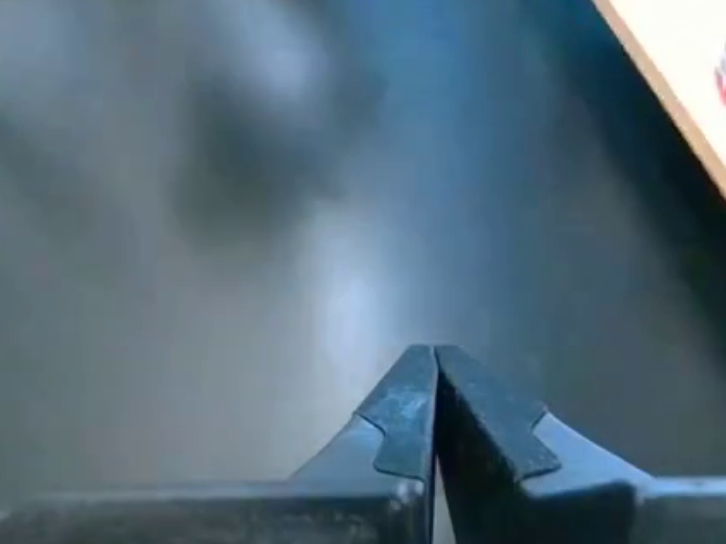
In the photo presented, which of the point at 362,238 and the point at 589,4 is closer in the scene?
the point at 362,238

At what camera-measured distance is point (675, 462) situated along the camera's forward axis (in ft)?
0.68

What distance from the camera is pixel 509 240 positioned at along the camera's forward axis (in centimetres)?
26.2

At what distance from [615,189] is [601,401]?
0.11 m

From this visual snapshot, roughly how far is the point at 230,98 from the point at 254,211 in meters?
0.09

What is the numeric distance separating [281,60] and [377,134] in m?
0.09

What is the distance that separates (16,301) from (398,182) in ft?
0.65

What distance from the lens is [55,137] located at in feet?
1.10

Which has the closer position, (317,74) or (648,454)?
(648,454)

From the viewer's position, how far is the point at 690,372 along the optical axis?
22.2 cm

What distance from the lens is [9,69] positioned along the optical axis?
37.4cm

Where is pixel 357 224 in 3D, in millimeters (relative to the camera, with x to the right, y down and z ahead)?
(-3, -23, 277)

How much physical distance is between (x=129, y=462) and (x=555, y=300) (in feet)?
0.64

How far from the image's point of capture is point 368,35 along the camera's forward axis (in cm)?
34.6

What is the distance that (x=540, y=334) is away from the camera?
0.781 ft

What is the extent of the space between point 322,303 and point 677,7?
22.3 cm

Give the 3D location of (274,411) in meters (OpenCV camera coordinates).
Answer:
(-0.037, 0.059, 0.236)

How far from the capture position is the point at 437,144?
0.972 ft

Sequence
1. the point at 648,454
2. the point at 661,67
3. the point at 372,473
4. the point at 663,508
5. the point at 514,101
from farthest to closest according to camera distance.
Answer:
the point at 514,101 > the point at 661,67 > the point at 648,454 > the point at 372,473 > the point at 663,508

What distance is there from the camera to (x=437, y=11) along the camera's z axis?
35.1cm

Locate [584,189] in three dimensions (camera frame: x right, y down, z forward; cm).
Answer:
(11.0, -4.1, 27.1)

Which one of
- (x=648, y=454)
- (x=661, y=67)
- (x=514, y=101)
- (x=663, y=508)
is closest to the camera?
(x=663, y=508)
